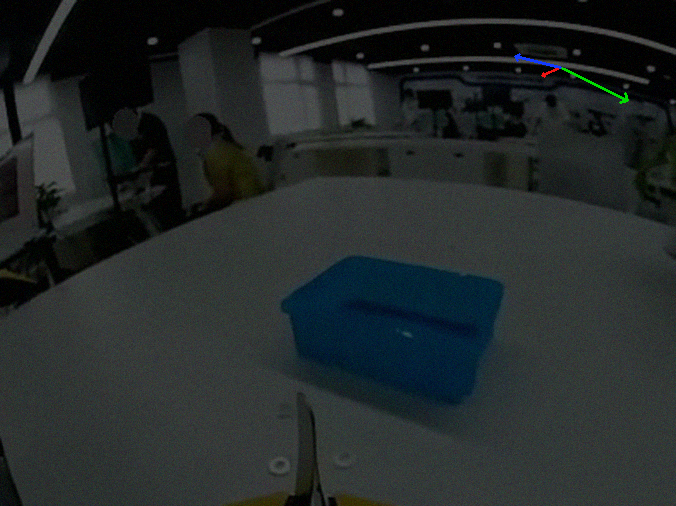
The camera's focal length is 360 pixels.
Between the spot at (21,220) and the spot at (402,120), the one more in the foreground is the spot at (21,220).
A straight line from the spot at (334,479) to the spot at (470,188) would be 93.2 centimeters long.
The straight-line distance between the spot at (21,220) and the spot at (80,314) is 43.0 centimeters.
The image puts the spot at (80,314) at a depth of 44.6 centimeters.
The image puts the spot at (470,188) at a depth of 97.3 centimeters.
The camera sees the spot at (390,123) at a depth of 587.9 centimeters.
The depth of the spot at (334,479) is 18.7 centimeters.
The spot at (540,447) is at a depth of 18.9 centimeters.
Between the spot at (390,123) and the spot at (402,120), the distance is 25.8 centimeters.
